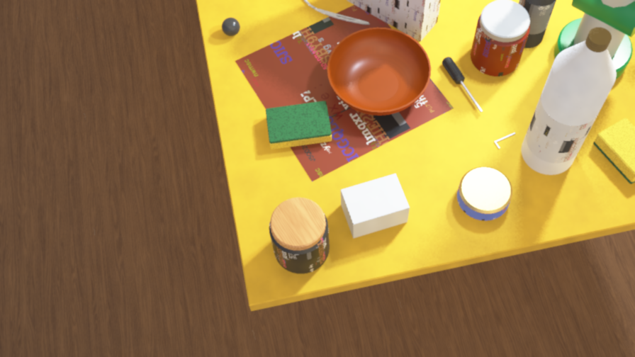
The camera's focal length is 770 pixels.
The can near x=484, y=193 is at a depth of 4 feet.
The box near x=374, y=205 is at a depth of 4 feet.
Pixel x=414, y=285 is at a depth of 7 feet.
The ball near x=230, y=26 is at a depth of 5 feet.
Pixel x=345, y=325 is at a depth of 7 feet.
